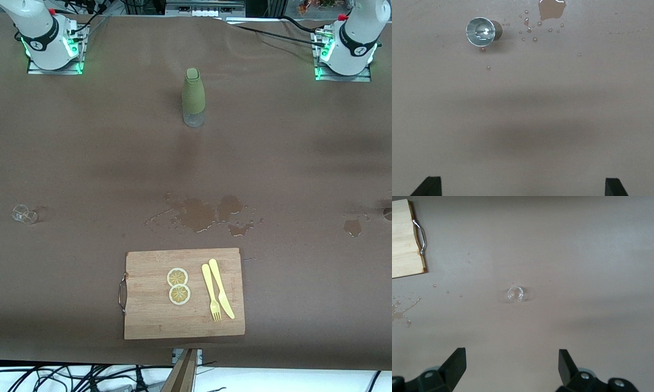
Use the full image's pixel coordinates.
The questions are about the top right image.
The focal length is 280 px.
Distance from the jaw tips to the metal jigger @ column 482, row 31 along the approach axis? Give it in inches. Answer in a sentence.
Only counting the approach direction, the metal jigger @ column 482, row 31 is forward of the fingertip plane by 12.2 in.
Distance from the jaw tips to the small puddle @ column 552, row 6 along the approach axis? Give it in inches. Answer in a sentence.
Only counting the approach direction, the small puddle @ column 552, row 6 is forward of the fingertip plane by 16.1 in.
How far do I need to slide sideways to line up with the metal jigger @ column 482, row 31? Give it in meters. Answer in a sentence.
The TCP must translate sideways to align with the metal jigger @ column 482, row 31, by 0.090 m to the left.
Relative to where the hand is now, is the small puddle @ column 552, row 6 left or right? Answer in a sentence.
With respect to the fingers, the small puddle @ column 552, row 6 is located on the right.
